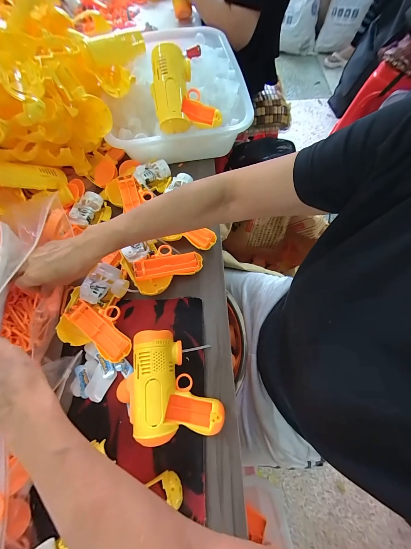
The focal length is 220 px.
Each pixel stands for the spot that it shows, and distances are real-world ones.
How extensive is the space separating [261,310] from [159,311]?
0.234 m

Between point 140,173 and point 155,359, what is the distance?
14.09 inches

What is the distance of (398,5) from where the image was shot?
1079 mm

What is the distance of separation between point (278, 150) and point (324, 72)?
4.645ft

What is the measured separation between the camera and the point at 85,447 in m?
0.200

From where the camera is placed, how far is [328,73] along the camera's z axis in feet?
5.347

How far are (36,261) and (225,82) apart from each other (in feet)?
1.606

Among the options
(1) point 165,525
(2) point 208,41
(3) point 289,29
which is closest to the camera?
(1) point 165,525

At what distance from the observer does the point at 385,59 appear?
3.272 feet

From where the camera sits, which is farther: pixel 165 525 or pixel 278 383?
pixel 278 383

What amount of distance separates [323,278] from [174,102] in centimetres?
38.4

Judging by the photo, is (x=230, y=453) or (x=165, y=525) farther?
(x=230, y=453)

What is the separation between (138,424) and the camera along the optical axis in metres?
0.275

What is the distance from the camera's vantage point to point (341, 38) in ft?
5.386

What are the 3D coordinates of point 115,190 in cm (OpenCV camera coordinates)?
(-18.1, -16.9, 43.9)

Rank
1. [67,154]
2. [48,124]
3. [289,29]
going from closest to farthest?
1. [48,124]
2. [67,154]
3. [289,29]

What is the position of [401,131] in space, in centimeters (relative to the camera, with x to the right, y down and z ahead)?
(15.3, -11.1, 17.1)

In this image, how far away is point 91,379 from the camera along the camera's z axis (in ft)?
1.116

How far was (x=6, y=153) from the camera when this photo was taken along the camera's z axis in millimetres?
382

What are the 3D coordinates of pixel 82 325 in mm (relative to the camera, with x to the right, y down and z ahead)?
(-195, 81, 348)

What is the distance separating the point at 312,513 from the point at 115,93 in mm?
1393

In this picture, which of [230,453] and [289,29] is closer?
[230,453]

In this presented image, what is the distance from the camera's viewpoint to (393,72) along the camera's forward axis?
3.264 feet
